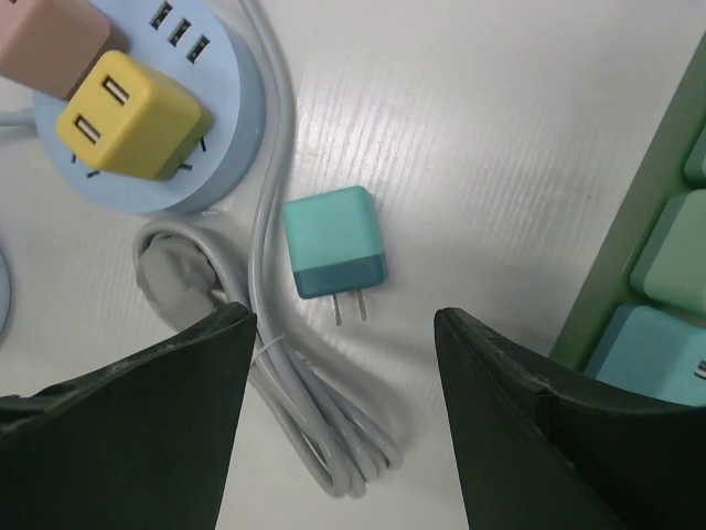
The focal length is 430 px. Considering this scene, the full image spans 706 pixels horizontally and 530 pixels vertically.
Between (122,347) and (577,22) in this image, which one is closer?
(577,22)

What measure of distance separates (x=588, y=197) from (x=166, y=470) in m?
0.196

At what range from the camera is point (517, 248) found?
0.203 m

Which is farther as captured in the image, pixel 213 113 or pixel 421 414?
pixel 421 414

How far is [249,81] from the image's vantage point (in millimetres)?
198

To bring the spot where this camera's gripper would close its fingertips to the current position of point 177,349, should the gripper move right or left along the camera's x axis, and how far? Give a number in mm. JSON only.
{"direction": "left", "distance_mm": 37}

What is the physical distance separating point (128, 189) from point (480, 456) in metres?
0.186

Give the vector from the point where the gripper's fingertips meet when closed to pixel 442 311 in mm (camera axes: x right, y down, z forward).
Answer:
(33, -2, -8)

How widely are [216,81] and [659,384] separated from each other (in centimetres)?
20.3

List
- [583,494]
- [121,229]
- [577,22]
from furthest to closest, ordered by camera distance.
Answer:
[121,229], [577,22], [583,494]

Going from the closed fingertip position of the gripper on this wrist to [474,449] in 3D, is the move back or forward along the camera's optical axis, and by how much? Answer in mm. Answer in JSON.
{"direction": "back", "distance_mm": 43}

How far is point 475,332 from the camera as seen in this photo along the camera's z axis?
0.114 m

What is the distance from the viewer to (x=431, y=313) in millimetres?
212

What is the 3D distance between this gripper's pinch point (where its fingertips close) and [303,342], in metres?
0.081

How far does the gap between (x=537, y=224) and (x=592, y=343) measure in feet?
0.191

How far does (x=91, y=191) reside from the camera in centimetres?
20.6

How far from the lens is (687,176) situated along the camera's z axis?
0.159 m

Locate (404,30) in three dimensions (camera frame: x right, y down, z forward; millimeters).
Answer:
(26, -109, 203)

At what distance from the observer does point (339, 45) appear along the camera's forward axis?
0.209 metres

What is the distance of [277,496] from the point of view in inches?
9.20

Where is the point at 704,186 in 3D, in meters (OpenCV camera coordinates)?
(0.129, -0.027, 0.155)

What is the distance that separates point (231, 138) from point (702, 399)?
0.194 metres

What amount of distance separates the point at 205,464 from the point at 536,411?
77 millimetres

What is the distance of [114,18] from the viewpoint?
19.6 centimetres

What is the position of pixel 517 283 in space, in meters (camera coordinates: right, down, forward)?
(0.079, 0.010, 0.204)

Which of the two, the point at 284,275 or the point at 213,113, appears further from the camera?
the point at 284,275

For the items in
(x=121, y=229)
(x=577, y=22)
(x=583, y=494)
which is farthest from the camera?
(x=121, y=229)
